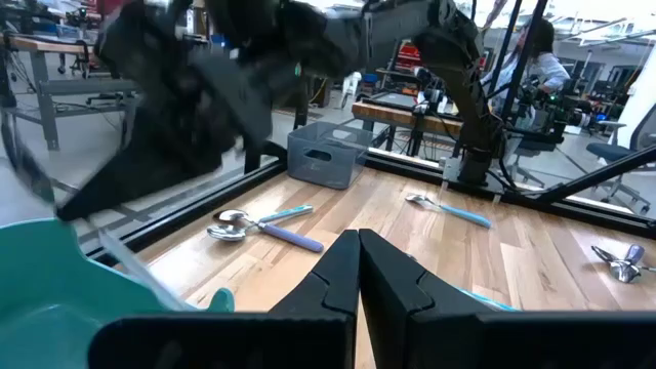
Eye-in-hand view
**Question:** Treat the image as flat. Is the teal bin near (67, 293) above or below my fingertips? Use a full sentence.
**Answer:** In the image, the teal bin near (67, 293) is below the fingertips.

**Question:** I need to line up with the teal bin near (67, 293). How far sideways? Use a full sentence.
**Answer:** The arm's lateral step to align the jaws with the teal bin near (67, 293) is 23.7 centimetres left.

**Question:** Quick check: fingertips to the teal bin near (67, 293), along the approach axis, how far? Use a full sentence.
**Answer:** Counting only the direction the gripper points, the teal bin near (67, 293) is ahead of the jaw tips by 13.7 centimetres.

